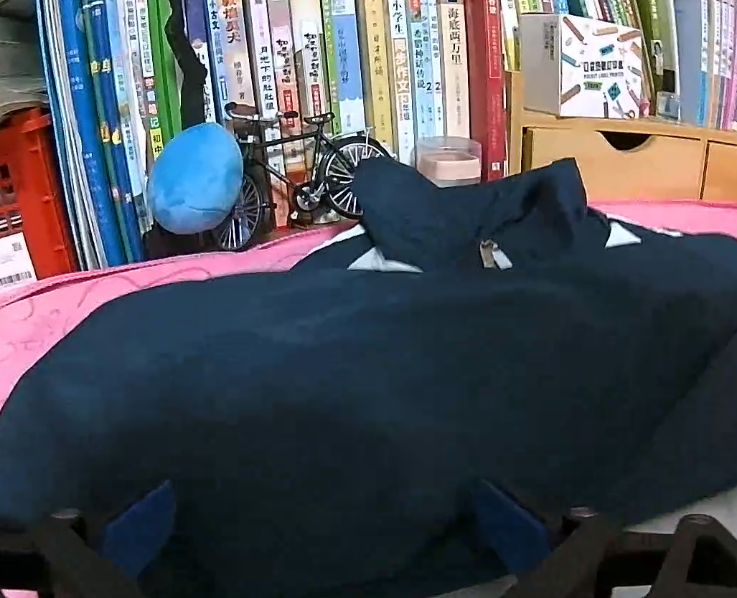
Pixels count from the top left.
**Order the model bicycle at x=287, y=181 and the point at x=455, y=567 by distance to the camera: which is closest?**
point at x=455, y=567

**So how far away from us is the blue plush at x=192, y=181 in this picture (inches)?**
12.8

**I wonder if the point at x=204, y=262 is further away from the camera than the point at x=710, y=115. (Y/N)**
N

**Depth to the point at x=418, y=230, please. (Unit: inches)**
12.3

**Does the point at x=157, y=138 lie beyond 32 inches of the camera? (Y/N)**
N

**the depth at the point at x=692, y=481 (inches)?**
5.5

